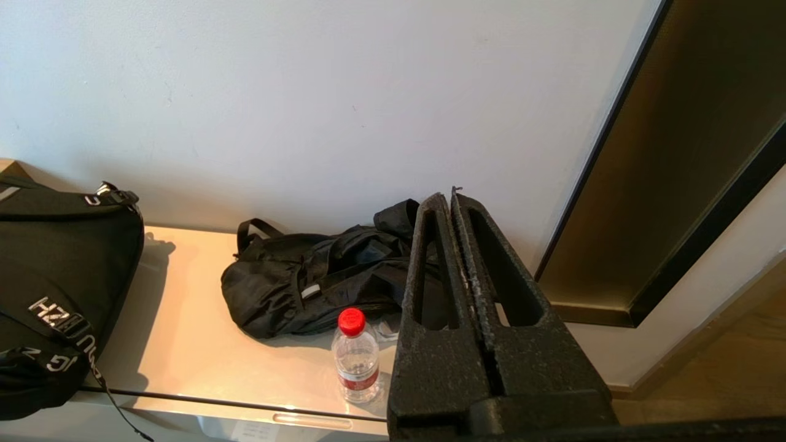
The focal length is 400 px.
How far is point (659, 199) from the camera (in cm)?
71.2
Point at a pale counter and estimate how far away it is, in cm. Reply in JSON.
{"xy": [184, 344], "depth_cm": 70.2}
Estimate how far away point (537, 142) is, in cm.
63.8
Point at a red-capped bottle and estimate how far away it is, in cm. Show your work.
Position in the image: (355, 355)
Endpoints: (334, 359), (379, 351)
Apparent size = √((379 - 334)² + (359 - 351)²) = 46 px
True size ≈ 6.1 cm
Depth = focal length · true size / apparent size = 400 · 6.1 / 46 = 53.0 cm
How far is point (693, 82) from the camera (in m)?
0.55
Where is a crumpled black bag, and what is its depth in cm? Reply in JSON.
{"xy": [306, 282], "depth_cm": 70.0}
